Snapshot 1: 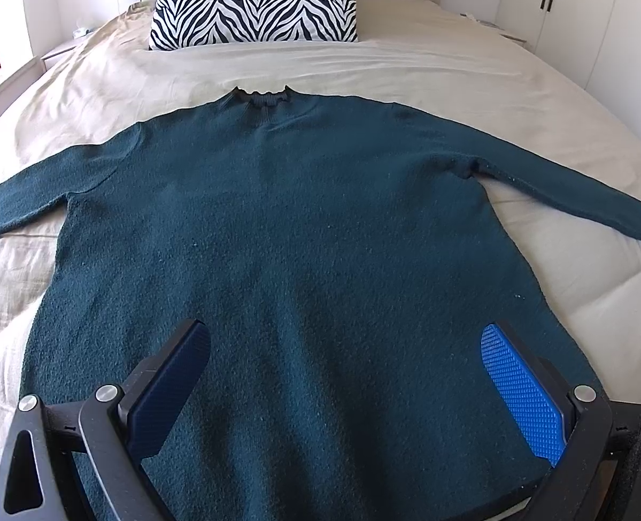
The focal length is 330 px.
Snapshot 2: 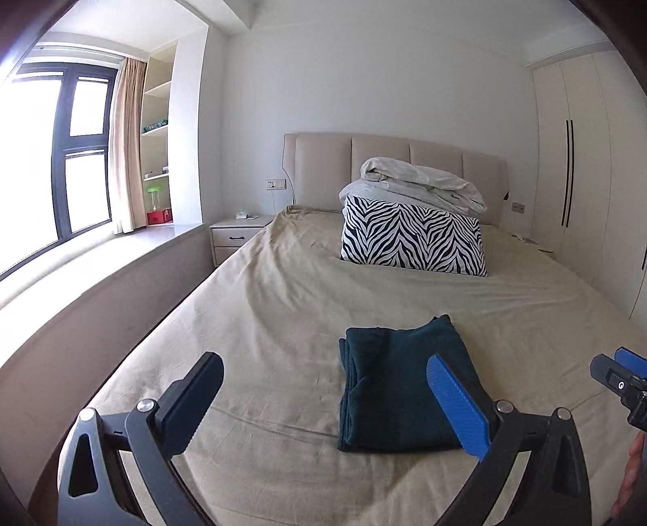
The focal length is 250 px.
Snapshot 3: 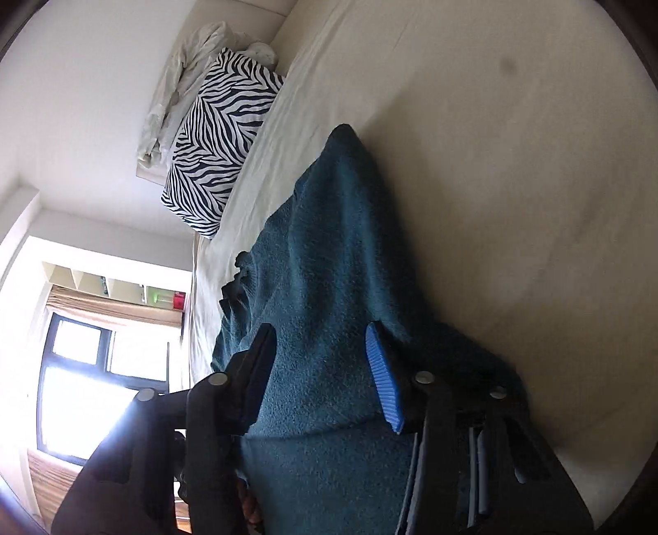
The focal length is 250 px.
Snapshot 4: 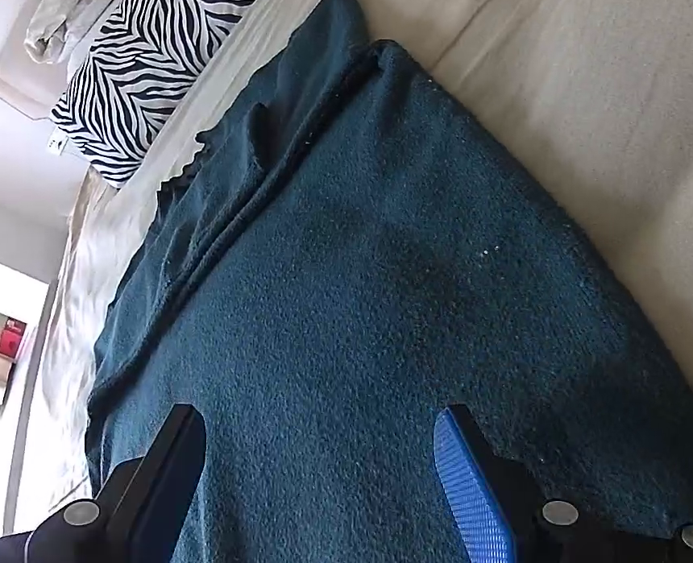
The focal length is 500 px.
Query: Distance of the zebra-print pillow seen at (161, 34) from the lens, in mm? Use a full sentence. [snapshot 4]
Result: Relative to the camera, the zebra-print pillow seen at (161, 34) sits at a depth of 799 mm.
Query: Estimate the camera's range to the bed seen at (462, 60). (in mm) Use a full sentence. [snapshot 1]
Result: Measured from the camera, the bed seen at (462, 60) is 675 mm away.
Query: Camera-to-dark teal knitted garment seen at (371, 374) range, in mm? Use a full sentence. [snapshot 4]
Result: The dark teal knitted garment seen at (371, 374) sits 192 mm from the camera.
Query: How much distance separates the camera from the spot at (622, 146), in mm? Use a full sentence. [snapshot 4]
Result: The camera is separated from the spot at (622, 146) by 143 mm.
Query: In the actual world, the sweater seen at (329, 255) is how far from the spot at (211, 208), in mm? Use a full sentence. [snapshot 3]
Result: The 3D distance between the sweater seen at (329, 255) and the spot at (211, 208) comes to 657 mm.
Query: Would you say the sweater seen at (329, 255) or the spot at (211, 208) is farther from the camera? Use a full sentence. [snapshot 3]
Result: Between the spot at (211, 208) and the sweater seen at (329, 255), the one that lies farther from the camera is the spot at (211, 208).
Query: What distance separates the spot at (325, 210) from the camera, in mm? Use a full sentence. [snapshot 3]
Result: From the lens, the spot at (325, 210) is about 163 mm away.
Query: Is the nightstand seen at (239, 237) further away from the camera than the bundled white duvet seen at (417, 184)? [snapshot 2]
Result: Yes
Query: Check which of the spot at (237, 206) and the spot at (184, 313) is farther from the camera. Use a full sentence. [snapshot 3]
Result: Of the spot at (237, 206) and the spot at (184, 313), the camera is farther from the spot at (184, 313).
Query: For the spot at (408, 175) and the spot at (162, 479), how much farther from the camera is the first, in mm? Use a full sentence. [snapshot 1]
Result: Relative to the camera, the spot at (408, 175) is deeper than the spot at (162, 479) by 196 mm.
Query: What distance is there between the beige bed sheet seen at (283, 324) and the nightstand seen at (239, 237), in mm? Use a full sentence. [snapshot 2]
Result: The Euclidean distance from the beige bed sheet seen at (283, 324) to the nightstand seen at (239, 237) measures 1461 mm.
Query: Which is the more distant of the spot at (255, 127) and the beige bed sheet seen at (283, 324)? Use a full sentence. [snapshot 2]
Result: Between the spot at (255, 127) and the beige bed sheet seen at (283, 324), the one lying at greater depth is the spot at (255, 127).
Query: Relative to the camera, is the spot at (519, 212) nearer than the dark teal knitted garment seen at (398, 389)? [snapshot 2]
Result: No
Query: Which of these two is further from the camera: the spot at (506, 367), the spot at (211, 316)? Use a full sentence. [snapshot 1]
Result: Of the spot at (506, 367) and the spot at (211, 316), the one farther from the camera is the spot at (211, 316).
